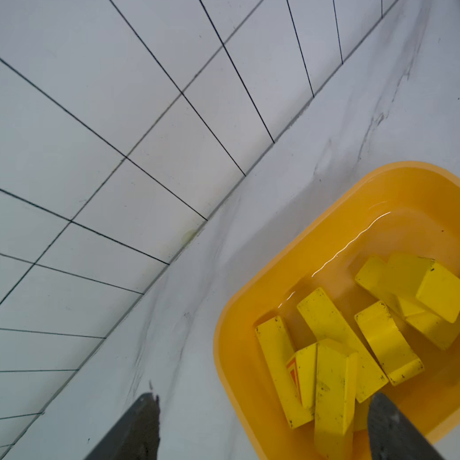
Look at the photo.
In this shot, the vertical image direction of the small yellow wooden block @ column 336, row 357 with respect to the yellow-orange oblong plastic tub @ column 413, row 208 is down.
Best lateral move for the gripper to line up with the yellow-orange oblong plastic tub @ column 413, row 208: right.
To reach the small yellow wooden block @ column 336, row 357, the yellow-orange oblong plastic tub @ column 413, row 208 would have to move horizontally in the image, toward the left.
